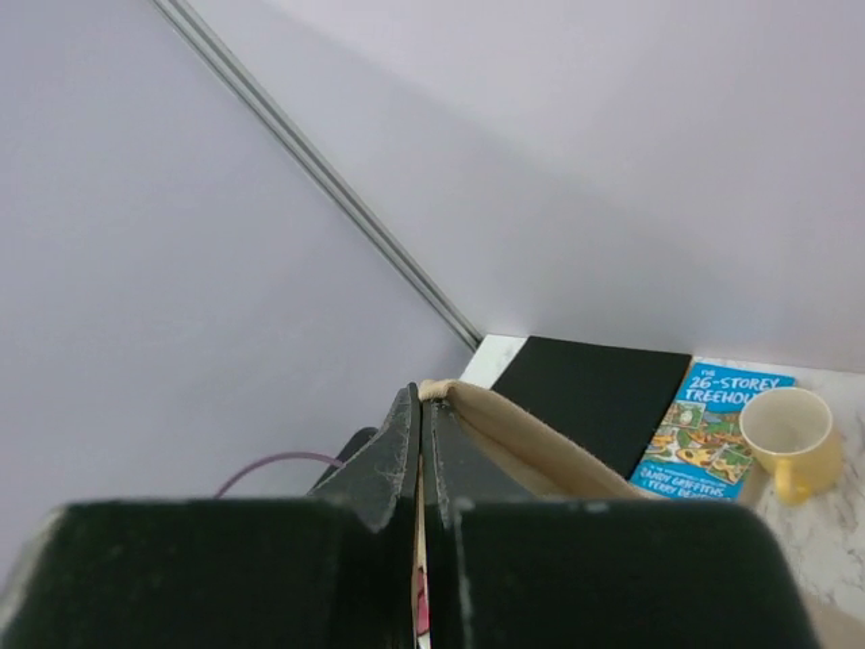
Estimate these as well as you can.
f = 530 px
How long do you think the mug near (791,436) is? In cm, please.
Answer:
11 cm
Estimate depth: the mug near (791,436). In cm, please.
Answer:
55 cm
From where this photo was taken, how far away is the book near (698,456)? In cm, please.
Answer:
64 cm
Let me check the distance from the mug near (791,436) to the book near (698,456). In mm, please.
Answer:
114 mm
